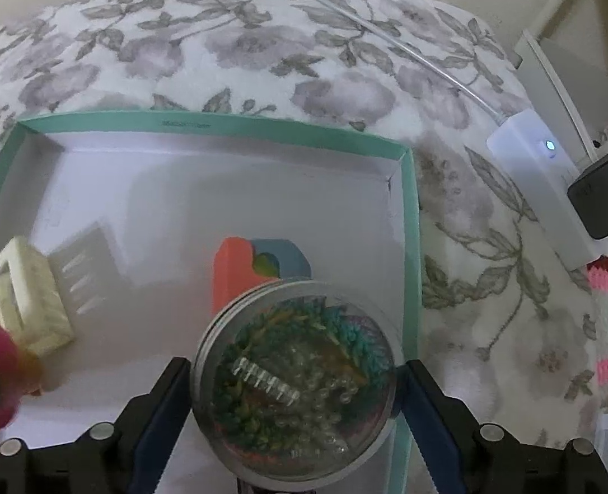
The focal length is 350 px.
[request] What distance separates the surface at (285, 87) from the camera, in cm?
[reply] It's about 20.1 cm away.
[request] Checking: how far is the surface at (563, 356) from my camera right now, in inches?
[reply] The depth is 6.5 in.
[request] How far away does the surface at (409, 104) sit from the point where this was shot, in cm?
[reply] That's 21.1 cm.
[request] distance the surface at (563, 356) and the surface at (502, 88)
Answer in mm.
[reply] About 221 mm.
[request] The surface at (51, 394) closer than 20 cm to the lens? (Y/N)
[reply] Y.
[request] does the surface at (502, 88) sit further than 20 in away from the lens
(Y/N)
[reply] N.
